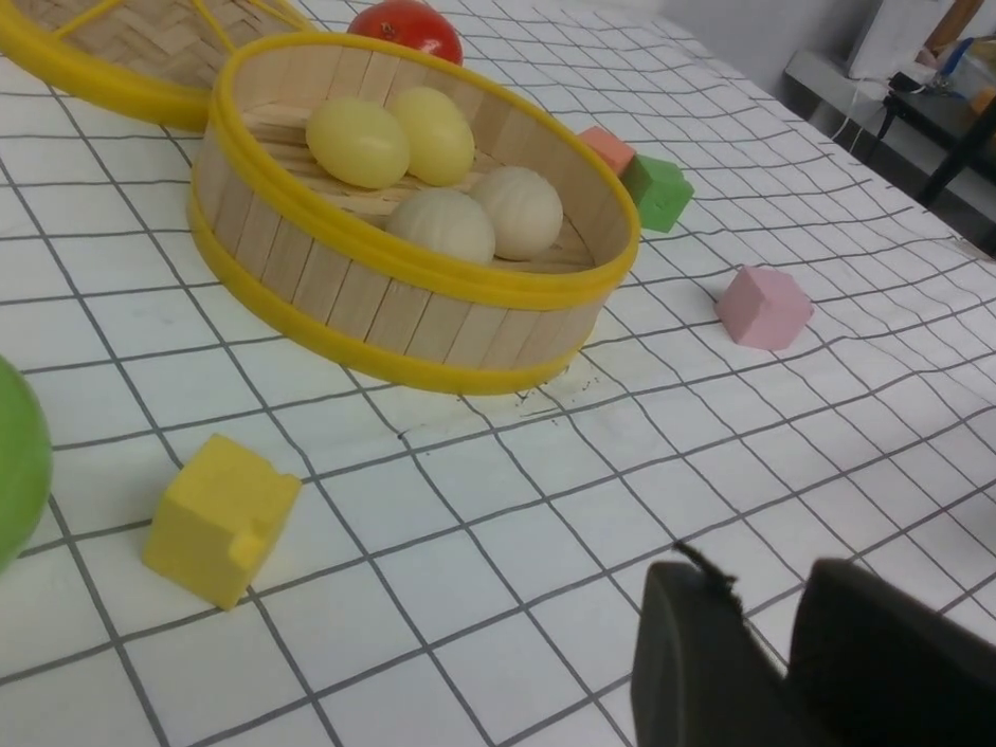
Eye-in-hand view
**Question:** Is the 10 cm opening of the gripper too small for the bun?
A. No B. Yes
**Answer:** A. No

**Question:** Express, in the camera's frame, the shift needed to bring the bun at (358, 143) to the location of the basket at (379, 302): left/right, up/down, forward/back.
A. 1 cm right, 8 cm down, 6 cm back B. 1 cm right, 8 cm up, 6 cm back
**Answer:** A. 1 cm right, 8 cm down, 6 cm back

